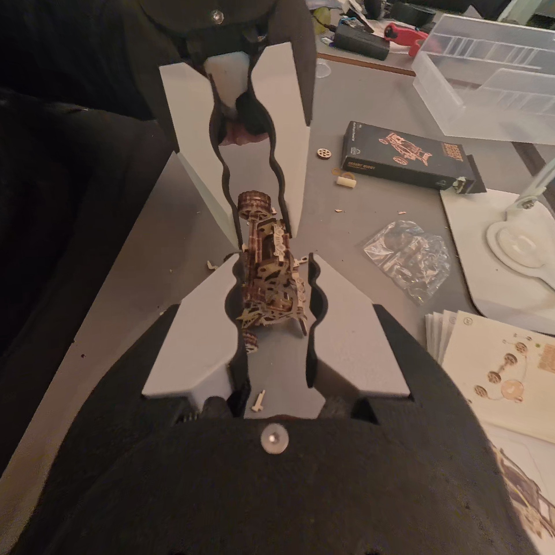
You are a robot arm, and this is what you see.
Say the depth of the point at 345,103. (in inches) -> 17.3
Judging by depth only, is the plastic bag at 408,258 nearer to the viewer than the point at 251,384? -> no
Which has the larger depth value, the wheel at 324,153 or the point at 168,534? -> wheel at 324,153
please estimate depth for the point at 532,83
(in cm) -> 34.4
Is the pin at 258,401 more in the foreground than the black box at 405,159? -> yes
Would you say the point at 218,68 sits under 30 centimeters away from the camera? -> yes
